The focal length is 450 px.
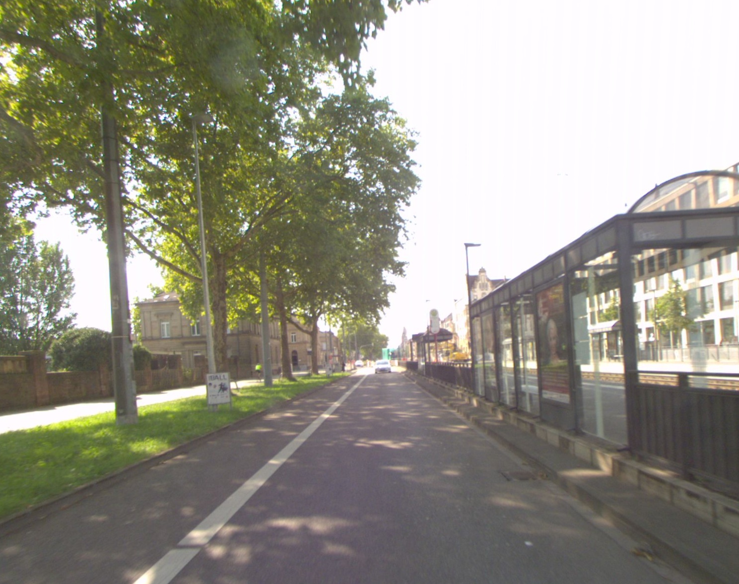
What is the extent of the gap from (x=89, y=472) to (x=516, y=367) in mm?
7344

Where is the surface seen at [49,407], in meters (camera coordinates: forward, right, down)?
(20.71, -14.67, 5.36)

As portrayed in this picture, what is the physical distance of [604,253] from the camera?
5058 millimetres

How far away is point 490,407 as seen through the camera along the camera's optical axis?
1061cm

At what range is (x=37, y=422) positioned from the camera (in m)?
14.8

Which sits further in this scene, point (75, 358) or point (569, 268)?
point (75, 358)

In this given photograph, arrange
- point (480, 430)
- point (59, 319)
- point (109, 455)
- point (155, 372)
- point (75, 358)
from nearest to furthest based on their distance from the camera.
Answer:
1. point (109, 455)
2. point (480, 430)
3. point (75, 358)
4. point (155, 372)
5. point (59, 319)

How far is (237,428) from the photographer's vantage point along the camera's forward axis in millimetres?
10518

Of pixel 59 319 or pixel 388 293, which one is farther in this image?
pixel 388 293

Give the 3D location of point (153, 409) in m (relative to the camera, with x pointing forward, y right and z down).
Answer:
(16.95, -8.17, 4.48)

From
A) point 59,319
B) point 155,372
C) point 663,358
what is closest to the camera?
point 663,358

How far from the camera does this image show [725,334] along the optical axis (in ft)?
151

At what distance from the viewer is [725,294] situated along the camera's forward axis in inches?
1826

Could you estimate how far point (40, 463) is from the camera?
6.96 metres

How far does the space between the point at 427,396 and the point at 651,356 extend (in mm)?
19627

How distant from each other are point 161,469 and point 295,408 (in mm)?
8701

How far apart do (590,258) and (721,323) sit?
53.4 metres

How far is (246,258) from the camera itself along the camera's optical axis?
75.7 ft

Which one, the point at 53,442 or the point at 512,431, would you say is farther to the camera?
the point at 53,442

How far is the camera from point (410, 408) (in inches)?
560

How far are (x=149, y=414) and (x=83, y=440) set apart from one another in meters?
4.34

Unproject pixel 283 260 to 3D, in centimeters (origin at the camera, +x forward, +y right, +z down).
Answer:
(3186, -582, -198)

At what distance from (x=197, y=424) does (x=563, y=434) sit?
8.75 m
